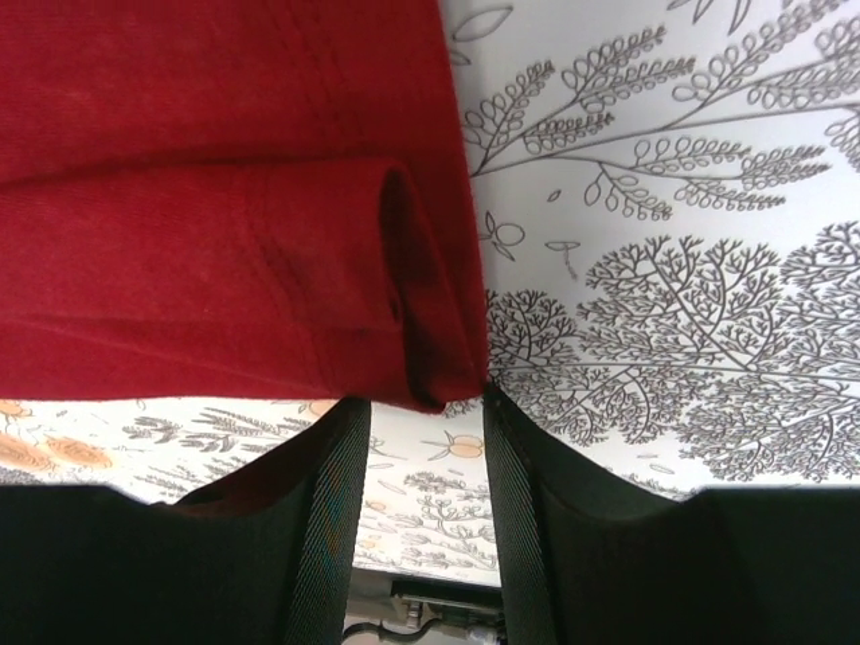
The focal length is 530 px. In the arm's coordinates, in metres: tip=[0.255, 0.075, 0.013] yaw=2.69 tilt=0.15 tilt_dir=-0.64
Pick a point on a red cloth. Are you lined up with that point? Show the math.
Red cloth: pixel (237, 218)
Spot straight below the gripper: (425, 396)
Error right in the picture ≈ -0.029 m
Error up in the picture ≈ 0.069 m
Picture right, in the arm's axes = (cos(yaw), sin(yaw)) = (cos(2.69), sin(2.69)) = (-0.900, 0.436)
Picture up, in the arm's axes = (-sin(yaw), cos(yaw)) = (-0.436, -0.900)
Move = error right * picture right + error up * picture up = -0.029 * (-0.900, 0.436) + 0.069 * (-0.436, -0.900) = (-0.004, -0.075) m
Goal = tip + move = (0.255, 0.075) + (-0.004, -0.075) = (0.251, 0.000) m
Length of the move = sqrt((-0.004)^2 + (-0.075)^2) = 0.075 m
Lined up (within 0.02 m)? 0.075 >= 0.02, so no
